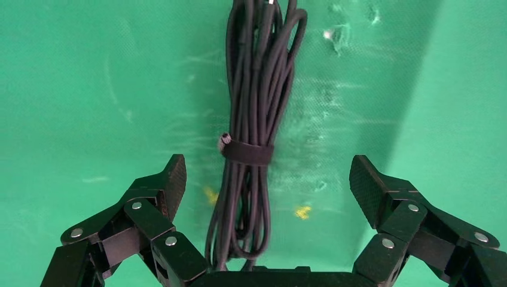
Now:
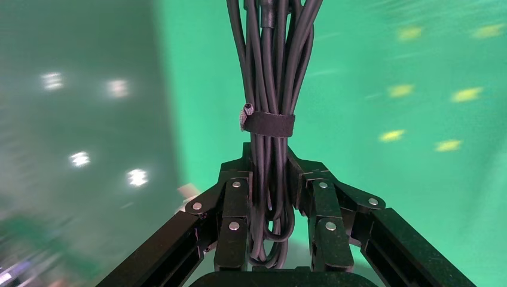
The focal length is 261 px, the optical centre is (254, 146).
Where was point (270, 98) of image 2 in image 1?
moved
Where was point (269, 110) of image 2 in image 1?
moved
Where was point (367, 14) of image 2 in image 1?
[195, 132]
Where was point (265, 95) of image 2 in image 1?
moved
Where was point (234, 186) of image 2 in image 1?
on the gripper
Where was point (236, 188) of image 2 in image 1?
on the gripper
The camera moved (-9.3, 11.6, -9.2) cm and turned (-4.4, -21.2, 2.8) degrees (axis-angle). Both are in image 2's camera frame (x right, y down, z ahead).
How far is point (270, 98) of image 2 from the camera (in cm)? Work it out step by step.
Match in image 1: it moved, so can't triangulate
Depth ≈ 12.5 cm
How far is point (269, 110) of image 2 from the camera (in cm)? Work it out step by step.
Match in image 1: it moved, so can't triangulate
Depth ≈ 12.7 cm
